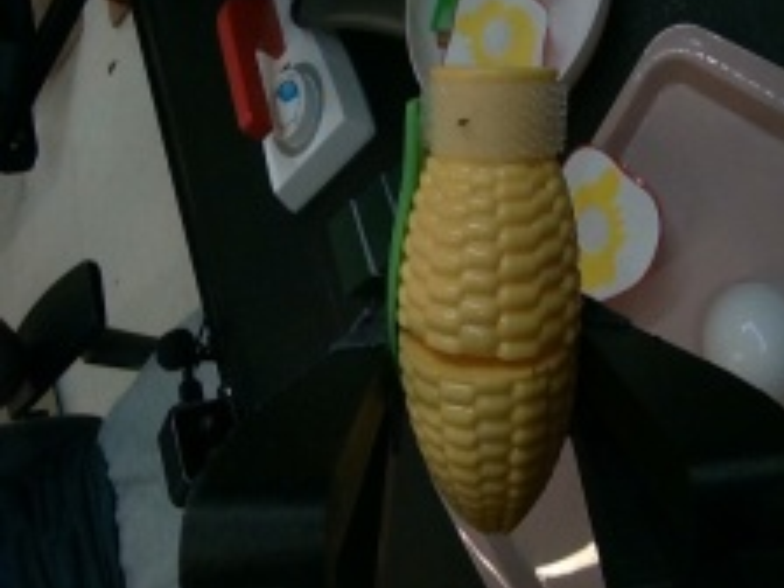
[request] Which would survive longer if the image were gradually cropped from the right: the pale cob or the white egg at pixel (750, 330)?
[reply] the pale cob
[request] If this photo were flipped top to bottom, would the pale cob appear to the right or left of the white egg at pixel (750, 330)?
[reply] left
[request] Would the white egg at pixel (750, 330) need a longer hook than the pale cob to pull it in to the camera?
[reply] yes
